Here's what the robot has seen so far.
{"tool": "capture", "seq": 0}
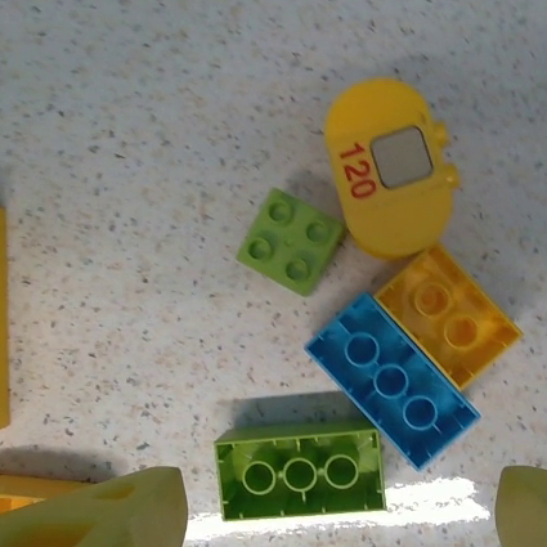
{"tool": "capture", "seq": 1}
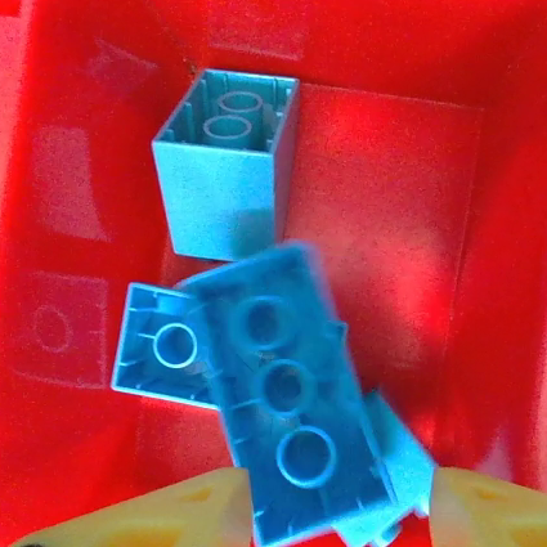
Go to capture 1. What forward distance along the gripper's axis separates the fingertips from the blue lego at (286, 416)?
It's 30 millimeters.
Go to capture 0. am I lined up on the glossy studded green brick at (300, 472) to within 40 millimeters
no
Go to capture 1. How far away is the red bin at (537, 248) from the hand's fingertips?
Roughly 61 millimeters.
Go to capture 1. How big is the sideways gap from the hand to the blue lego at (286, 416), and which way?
That's 13 millimeters to the left.
